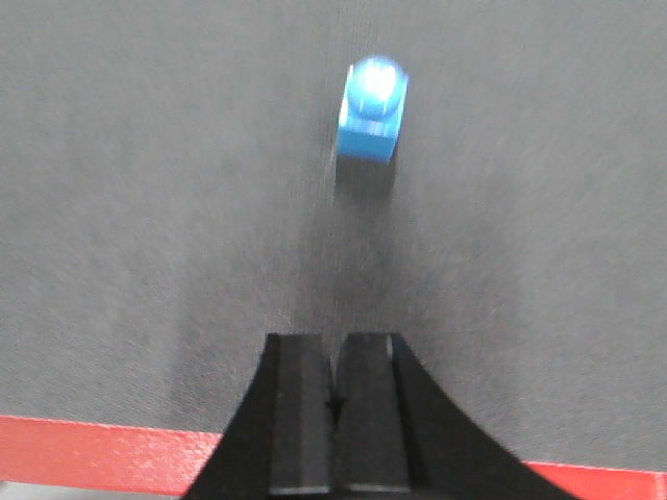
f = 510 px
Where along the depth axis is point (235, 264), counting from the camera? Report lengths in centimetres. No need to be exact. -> 28 centimetres
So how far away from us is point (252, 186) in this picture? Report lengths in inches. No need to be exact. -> 12 inches
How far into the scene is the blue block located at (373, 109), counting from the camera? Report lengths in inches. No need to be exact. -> 10 inches
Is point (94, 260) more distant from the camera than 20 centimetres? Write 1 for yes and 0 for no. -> 1
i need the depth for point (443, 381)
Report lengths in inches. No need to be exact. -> 10 inches
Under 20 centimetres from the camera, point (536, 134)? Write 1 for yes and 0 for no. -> 0
